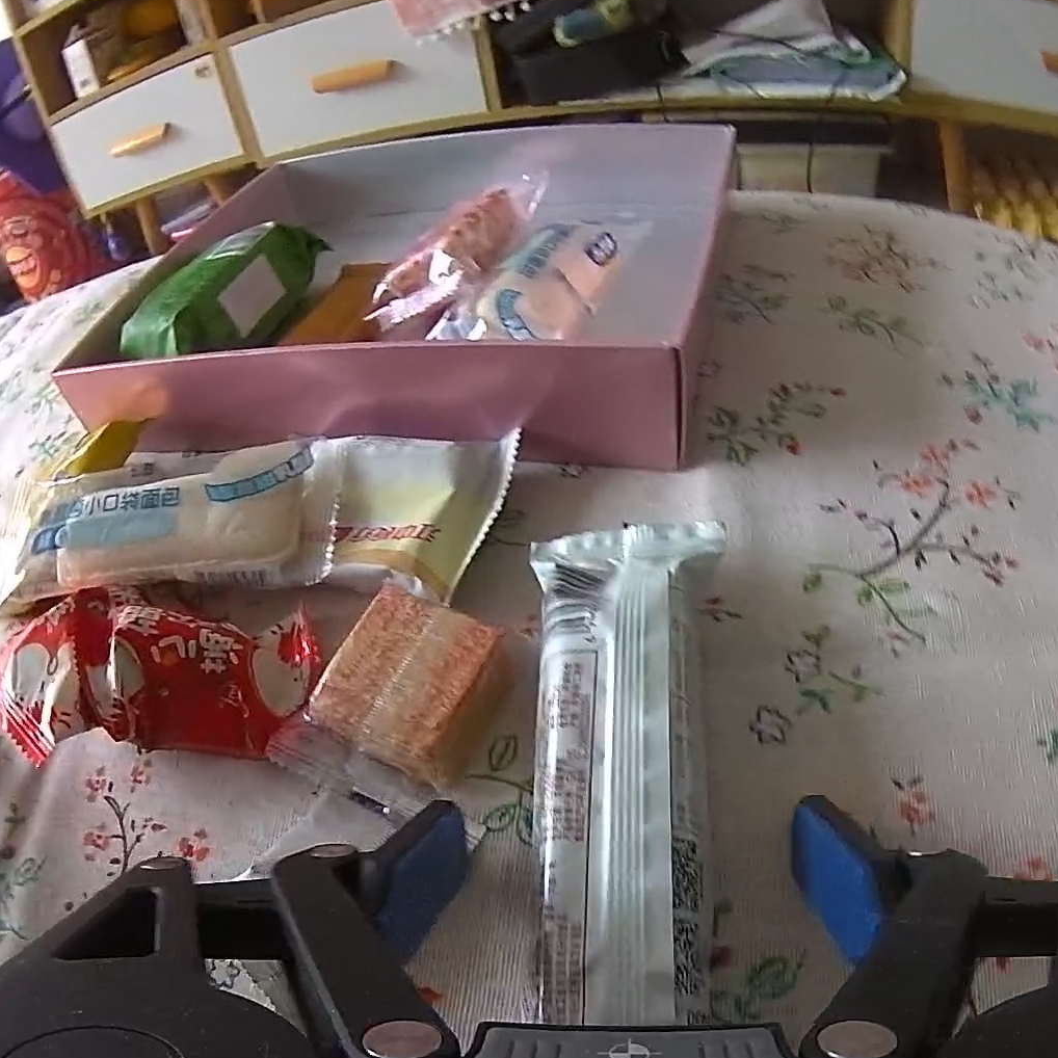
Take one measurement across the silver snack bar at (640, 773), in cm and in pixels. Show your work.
Actual span ~ 2.9 cm
Edges: (534, 773), (702, 773)
Apparent span = 702 - 534 = 168 px
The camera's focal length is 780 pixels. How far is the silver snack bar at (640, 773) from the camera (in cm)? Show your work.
Depth = focal length * actual span / apparent span = 780 * 2.9 / 168 = 13.5 cm
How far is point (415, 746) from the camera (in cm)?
16.2
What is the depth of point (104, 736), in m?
0.19
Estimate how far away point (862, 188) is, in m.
0.94
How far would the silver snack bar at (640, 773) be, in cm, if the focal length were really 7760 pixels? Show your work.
Depth = focal length * actual span / apparent span = 7760 * 2.9 / 168 = 134.0 cm
